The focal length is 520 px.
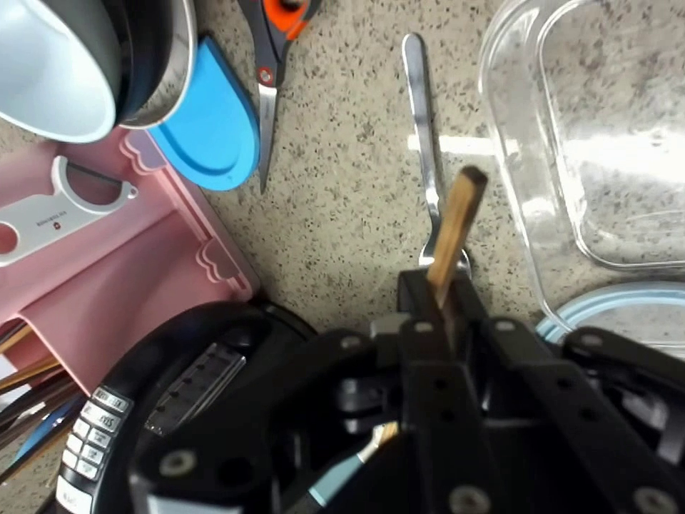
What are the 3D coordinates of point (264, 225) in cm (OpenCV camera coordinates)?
(-6.8, -2.8, 45.4)

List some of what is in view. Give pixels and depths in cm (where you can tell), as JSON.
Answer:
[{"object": "spoon", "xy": [424, 129], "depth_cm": 33.2}, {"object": "stick", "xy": [459, 217]}]

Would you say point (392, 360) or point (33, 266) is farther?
point (33, 266)

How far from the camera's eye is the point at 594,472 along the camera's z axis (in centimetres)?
7.8

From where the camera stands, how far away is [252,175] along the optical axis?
16.86 inches

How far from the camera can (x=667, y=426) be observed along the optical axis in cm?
10.7

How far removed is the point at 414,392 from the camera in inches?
3.78

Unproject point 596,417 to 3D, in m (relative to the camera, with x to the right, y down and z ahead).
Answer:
(0.044, 0.028, 0.090)

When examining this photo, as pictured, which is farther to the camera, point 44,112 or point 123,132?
point 123,132

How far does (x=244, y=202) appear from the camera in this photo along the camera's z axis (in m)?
0.45

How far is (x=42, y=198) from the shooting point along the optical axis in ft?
1.24

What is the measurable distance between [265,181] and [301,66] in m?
0.10

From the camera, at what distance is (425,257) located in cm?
37.2

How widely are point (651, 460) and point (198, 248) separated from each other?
441 millimetres

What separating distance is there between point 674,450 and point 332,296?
363mm

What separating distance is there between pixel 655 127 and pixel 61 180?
0.39 m

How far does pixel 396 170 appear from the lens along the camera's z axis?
36.1cm

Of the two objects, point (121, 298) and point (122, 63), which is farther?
point (121, 298)
